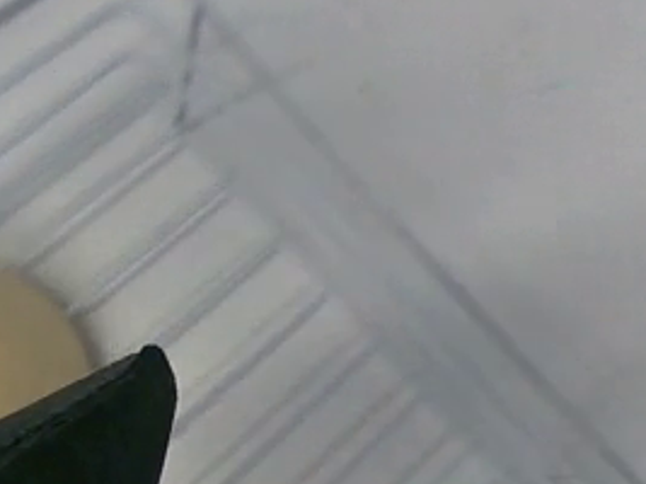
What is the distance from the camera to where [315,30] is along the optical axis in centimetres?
41.6

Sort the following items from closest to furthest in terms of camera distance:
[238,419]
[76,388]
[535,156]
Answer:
[76,388] → [238,419] → [535,156]

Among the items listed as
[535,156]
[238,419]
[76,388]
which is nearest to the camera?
[76,388]

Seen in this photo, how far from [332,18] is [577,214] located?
0.14m

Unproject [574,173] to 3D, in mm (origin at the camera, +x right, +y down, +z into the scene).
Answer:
(114, -31, 417)

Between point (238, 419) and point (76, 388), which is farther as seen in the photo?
point (238, 419)

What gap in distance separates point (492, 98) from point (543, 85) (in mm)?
25

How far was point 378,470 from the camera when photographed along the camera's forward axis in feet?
1.29

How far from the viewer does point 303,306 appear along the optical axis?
1.309ft

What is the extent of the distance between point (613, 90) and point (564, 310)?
0.345 ft

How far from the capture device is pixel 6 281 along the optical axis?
0.33 metres

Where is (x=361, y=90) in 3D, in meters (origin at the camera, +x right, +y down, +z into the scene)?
(0.018, -0.065, 0.414)

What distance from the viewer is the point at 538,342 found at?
1.330ft

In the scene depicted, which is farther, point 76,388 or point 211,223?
point 211,223

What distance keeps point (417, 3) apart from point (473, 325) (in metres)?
0.14

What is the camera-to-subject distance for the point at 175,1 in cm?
41.2

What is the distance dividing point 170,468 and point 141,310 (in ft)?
0.21

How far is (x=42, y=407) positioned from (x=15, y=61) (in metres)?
0.31

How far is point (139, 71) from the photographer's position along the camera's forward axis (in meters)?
0.41

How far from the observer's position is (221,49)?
0.41 m

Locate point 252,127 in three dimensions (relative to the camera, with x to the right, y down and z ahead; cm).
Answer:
(-2.8, -4.8, 40.8)

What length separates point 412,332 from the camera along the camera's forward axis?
40.1 cm

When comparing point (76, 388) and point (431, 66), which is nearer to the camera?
point (76, 388)
